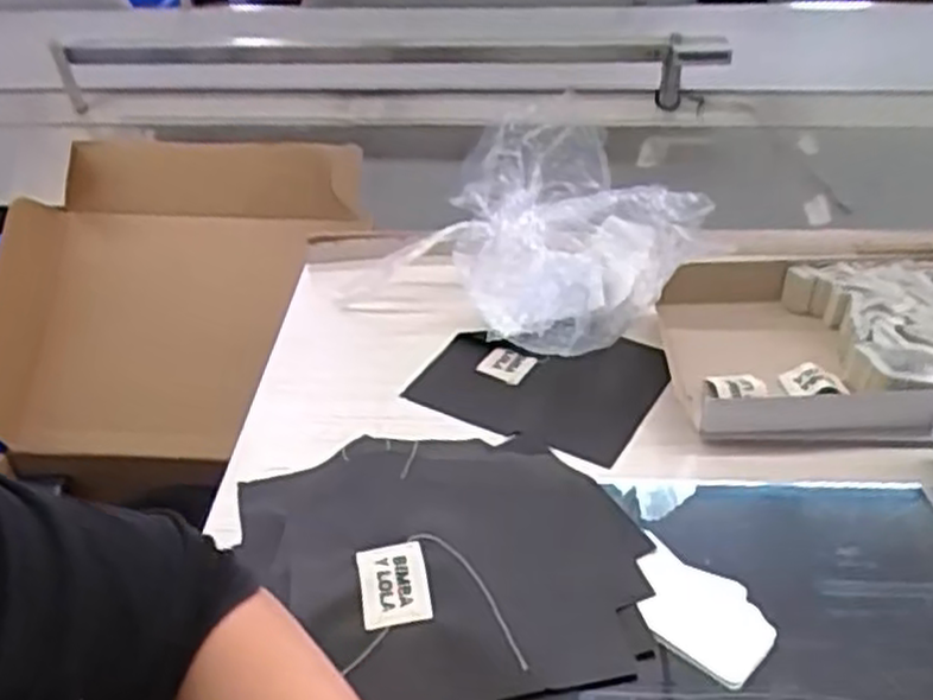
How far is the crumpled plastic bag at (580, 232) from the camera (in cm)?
72.0
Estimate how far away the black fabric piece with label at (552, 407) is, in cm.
66.1
